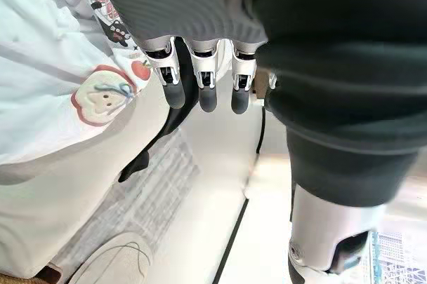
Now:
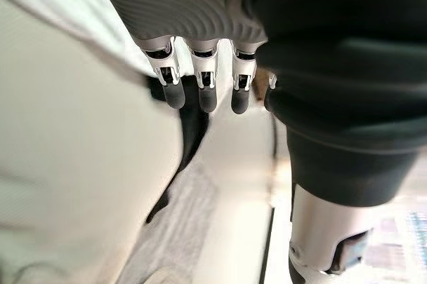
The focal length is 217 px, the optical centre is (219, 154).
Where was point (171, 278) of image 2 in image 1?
[136, 242]
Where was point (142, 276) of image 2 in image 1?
[108, 234]
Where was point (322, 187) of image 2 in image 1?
on the gripper
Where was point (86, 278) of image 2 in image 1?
[53, 208]
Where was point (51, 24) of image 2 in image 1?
out of view
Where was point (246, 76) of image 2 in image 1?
on the gripper
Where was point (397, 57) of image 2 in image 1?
on the gripper
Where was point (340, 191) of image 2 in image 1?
on the gripper
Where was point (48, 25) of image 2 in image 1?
out of view
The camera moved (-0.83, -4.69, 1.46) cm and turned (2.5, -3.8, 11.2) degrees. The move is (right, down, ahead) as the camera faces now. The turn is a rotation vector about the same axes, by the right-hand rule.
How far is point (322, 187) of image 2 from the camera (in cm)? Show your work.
Same point in image 1: it moves with the camera, so can't triangulate
Estimated depth ≈ 7.6 cm
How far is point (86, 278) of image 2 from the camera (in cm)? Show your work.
Same point in image 1: (53, 208)
Lens distortion: small
Corrected for the turn = (53, 208) rotated by (-2.5, 3.8, -11.2) degrees = (86, 245)
Parallax in y = 245 − 278 = -33 px
Pixels from centre = 245 − 154 = 91 px
Depth = (focal length × move down − pixels from centre × move ahead) / parallax = (217 × (-4.69) − 91 × 1.46) / (-33) = (-1017.73 − 132.86) / (-33) = -1150.59 / (-33) = 34.9 cm
